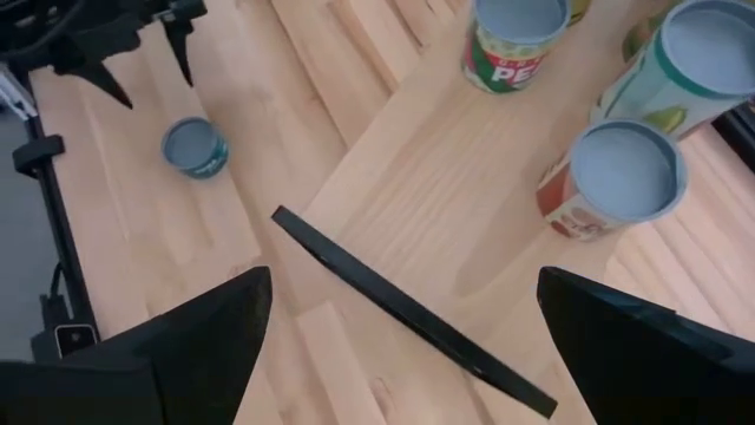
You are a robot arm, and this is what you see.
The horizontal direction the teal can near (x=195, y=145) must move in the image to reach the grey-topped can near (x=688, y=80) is right.
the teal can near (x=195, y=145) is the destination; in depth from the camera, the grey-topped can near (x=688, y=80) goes farther
